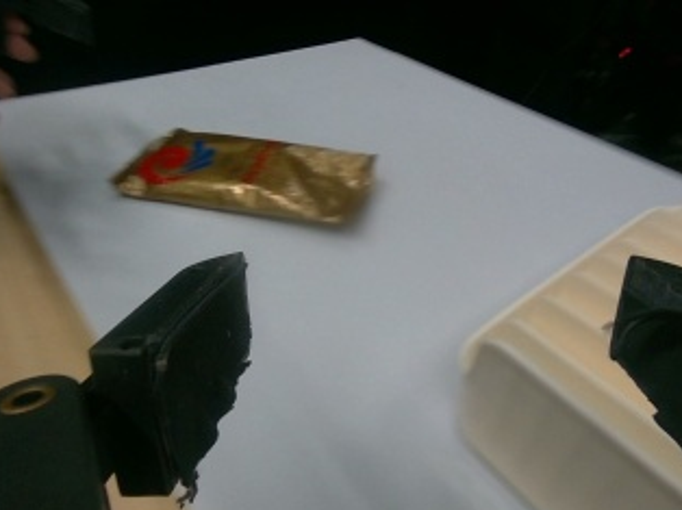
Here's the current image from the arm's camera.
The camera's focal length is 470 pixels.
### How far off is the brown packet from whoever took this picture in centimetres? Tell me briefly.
37.8 cm or so.

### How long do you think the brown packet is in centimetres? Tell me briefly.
It comes to about 19.5 cm.

